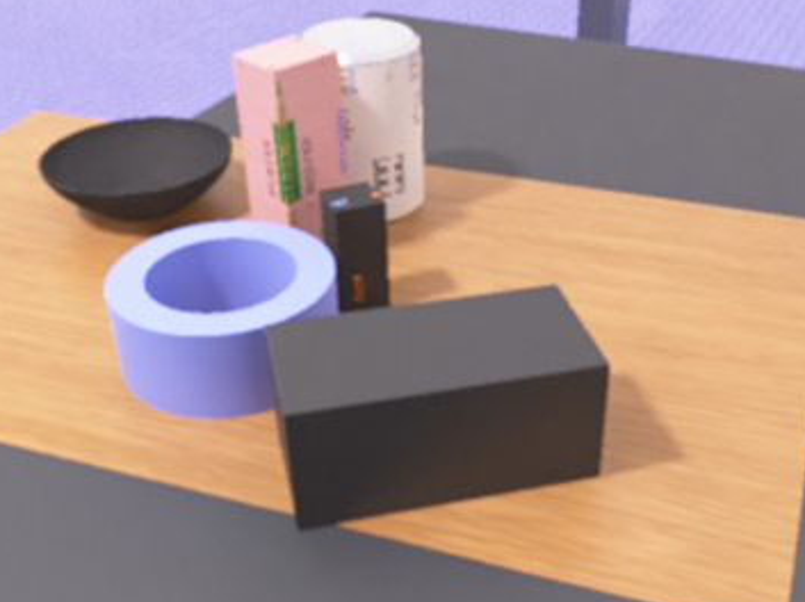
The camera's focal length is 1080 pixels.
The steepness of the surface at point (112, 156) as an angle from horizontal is 44 deg.
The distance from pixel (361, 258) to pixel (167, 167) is 231 mm.
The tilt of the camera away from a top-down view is 59 deg.
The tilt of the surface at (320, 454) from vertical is 0 deg.
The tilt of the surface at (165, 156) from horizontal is 41 deg.
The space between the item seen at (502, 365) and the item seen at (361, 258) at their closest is 92 mm.
